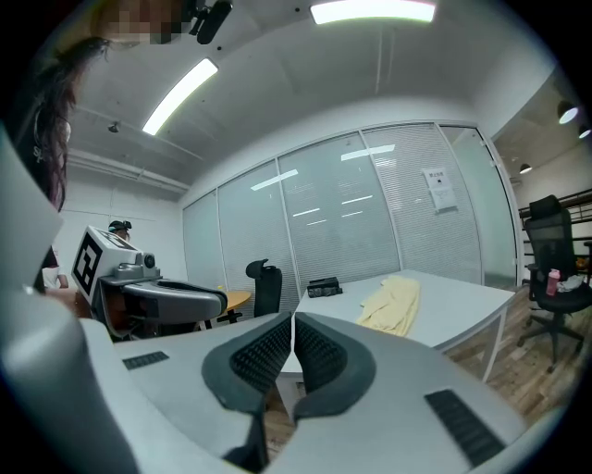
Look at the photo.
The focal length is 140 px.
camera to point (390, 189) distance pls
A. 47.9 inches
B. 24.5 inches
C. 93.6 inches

A. 47.9 inches

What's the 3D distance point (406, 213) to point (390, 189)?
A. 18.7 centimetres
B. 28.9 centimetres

B. 28.9 centimetres

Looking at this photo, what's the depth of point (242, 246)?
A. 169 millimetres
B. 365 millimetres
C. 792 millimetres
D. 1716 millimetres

D. 1716 millimetres

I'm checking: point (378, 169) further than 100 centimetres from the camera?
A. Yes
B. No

A. Yes

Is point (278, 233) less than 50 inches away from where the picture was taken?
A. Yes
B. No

B. No

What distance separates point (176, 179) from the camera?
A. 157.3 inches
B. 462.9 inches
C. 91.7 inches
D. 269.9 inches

C. 91.7 inches

